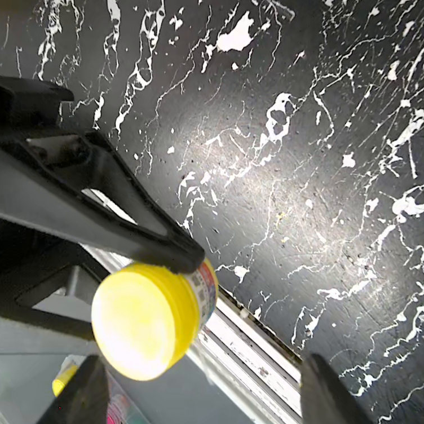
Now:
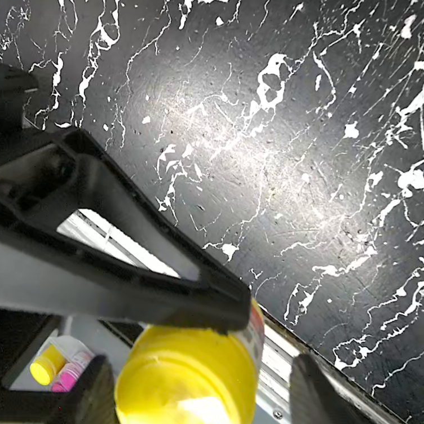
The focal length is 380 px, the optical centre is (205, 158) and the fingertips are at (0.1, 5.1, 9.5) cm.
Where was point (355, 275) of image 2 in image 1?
[357, 299]
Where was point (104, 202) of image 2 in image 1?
[108, 182]
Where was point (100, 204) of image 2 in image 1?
[105, 185]
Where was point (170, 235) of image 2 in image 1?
[152, 209]
